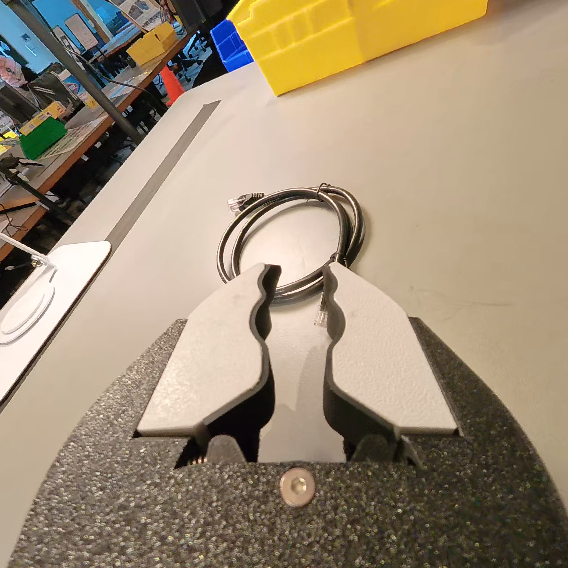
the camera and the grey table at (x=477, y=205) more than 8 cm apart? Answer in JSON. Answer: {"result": true}
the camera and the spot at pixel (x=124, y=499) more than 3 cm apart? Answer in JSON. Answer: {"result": true}
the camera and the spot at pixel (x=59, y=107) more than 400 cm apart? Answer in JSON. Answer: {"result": false}
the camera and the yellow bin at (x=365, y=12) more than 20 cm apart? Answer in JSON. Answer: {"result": true}
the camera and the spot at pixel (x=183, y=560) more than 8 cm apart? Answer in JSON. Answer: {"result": false}
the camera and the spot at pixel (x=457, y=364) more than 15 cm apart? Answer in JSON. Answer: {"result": false}
